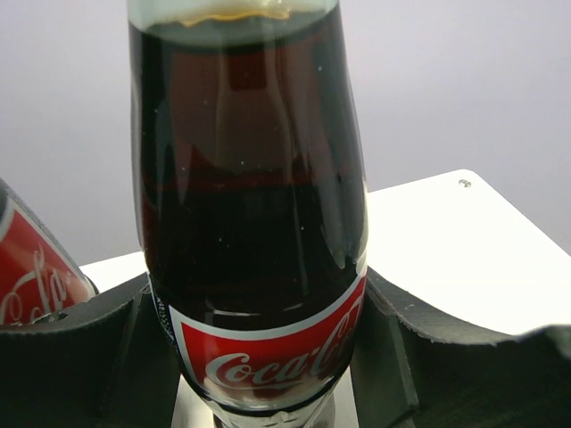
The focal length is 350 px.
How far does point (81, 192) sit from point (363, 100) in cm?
35.5

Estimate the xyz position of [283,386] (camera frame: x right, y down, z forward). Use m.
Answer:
(0.000, 0.041, 0.083)

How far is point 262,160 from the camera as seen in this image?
0.206 feet

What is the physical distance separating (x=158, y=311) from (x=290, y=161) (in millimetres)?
54

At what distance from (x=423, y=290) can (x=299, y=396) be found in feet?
0.638

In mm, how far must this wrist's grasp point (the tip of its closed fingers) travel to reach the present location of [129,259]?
184

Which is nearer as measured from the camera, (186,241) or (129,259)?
(186,241)

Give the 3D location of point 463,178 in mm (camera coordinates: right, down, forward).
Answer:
(177, -37, 342)

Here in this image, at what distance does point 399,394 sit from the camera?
72 mm

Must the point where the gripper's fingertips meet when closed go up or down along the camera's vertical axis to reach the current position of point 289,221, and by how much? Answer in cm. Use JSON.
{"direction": "up", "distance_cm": 1.7}

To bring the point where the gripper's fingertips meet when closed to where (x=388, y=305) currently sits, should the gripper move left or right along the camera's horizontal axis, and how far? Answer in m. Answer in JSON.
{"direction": "right", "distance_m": 0.032}

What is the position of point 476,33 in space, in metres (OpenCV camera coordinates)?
(0.194, -0.184, 0.347)

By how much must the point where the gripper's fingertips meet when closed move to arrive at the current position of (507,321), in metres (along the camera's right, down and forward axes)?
(0.158, 0.054, 0.087)

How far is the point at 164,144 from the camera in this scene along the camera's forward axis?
63mm

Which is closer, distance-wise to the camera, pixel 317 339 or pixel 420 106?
pixel 317 339

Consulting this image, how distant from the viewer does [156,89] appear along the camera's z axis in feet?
0.199

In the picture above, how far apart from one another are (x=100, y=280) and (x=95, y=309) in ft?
0.709

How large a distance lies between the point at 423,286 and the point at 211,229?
230 millimetres

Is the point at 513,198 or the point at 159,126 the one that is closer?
the point at 159,126

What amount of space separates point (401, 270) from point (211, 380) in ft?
0.701

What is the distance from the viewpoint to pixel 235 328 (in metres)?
0.071

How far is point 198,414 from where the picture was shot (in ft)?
0.667

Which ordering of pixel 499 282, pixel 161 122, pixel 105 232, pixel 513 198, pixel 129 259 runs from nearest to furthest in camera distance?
pixel 161 122
pixel 499 282
pixel 129 259
pixel 105 232
pixel 513 198

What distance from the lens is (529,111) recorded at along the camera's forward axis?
41.7 cm

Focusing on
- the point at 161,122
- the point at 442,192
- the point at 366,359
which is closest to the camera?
the point at 161,122

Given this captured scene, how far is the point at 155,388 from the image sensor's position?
10.0 cm

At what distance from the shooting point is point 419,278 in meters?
0.263
